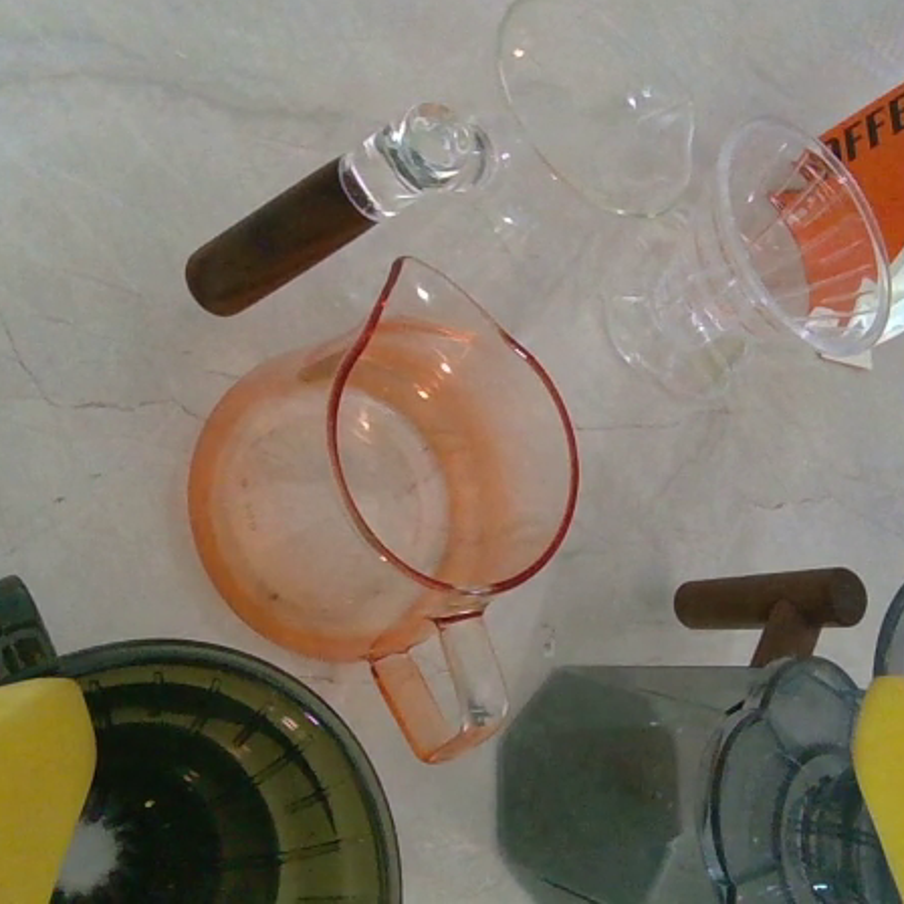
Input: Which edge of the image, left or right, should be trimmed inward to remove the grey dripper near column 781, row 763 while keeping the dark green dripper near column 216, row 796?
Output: right
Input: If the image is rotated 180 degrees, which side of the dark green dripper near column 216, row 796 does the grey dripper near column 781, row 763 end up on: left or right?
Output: left
